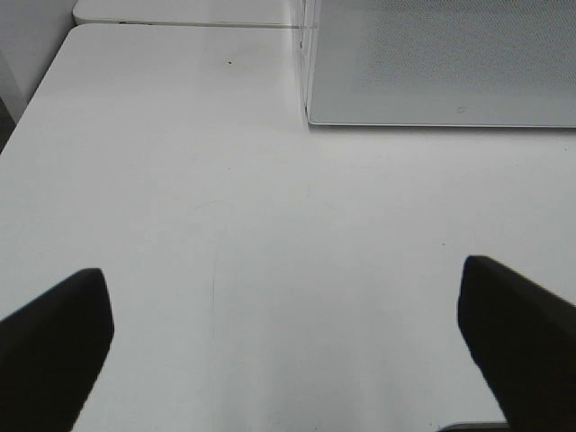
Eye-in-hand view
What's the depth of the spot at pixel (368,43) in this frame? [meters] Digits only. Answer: 0.46
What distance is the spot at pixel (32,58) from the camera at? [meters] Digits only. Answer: 0.63
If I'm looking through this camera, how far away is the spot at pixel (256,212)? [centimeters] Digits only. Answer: 47
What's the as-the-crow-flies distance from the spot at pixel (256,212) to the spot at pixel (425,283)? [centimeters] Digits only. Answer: 18
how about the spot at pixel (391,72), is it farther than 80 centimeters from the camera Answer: No.
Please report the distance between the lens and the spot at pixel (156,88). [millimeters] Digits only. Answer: 618
